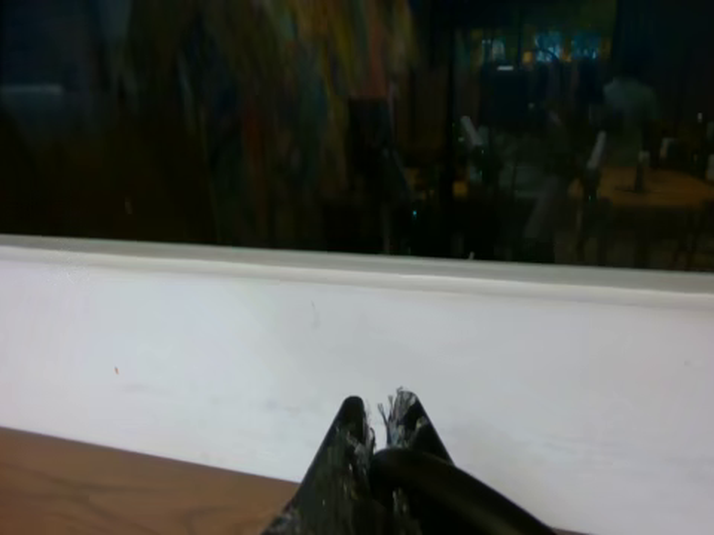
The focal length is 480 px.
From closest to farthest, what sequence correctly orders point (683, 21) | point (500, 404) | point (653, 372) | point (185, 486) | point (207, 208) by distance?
point (683, 21) < point (653, 372) < point (500, 404) < point (207, 208) < point (185, 486)

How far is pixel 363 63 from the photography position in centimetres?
60.5

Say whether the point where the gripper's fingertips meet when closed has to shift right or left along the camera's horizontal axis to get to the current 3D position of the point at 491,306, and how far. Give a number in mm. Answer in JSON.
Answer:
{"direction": "right", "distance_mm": 166}

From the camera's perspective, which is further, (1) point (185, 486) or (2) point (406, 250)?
(1) point (185, 486)

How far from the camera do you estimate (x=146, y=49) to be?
0.669m

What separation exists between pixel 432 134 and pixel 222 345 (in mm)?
432

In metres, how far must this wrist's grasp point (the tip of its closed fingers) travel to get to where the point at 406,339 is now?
0.557

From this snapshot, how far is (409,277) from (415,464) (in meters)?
0.560

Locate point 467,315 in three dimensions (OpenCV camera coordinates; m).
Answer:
(0.141, 0.061, 0.611)

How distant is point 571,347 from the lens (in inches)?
23.11

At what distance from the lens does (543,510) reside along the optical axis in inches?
26.66

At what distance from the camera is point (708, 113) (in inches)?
20.70

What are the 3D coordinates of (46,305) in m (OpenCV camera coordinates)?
(-0.514, 0.063, 0.810)

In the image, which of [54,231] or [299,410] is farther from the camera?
[54,231]

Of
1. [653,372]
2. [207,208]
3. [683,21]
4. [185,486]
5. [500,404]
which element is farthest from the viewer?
[185,486]

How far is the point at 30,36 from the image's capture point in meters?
0.708

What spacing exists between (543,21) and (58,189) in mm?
752

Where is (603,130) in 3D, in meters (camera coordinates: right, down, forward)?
(0.292, -0.163, 0.561)

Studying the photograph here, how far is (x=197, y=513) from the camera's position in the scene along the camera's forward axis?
2.410ft

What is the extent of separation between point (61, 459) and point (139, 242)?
1.382 feet

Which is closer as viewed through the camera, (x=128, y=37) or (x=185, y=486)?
(x=128, y=37)

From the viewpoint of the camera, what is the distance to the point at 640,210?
1.892 ft

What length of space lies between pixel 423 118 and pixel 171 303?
0.456 meters

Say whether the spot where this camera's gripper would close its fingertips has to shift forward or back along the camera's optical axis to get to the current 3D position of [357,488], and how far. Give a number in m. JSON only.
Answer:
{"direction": "back", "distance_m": 0.033}

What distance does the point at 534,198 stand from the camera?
606 mm

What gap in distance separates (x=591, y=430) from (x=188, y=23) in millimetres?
753

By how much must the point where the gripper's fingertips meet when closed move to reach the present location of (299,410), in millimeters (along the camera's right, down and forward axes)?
(-89, 183, 641)
